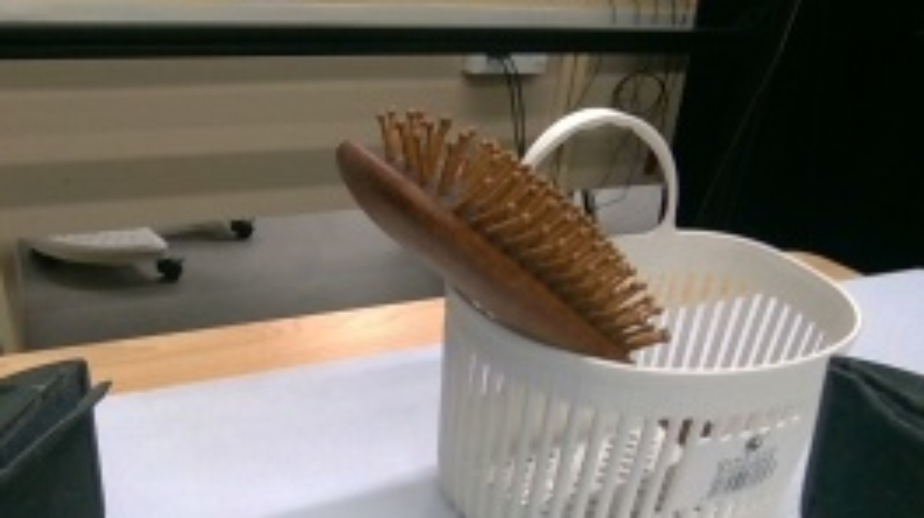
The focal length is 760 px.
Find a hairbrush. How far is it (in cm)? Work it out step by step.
Position in the image: (456, 201)
Opposite edges: (461, 293), (549, 184)
Apparent size = √((549 - 461)² + (293 - 184)²) = 140 px
Physical size ≈ 4.3 cm
Distance from the camera = focal length · physical size / apparent size = 760 · 4.3 / 140 = 23.3 cm
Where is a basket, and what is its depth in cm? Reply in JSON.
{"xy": [617, 463], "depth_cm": 25.8}
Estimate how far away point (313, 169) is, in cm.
148.1
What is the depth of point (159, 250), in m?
1.903
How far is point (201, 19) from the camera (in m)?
1.235
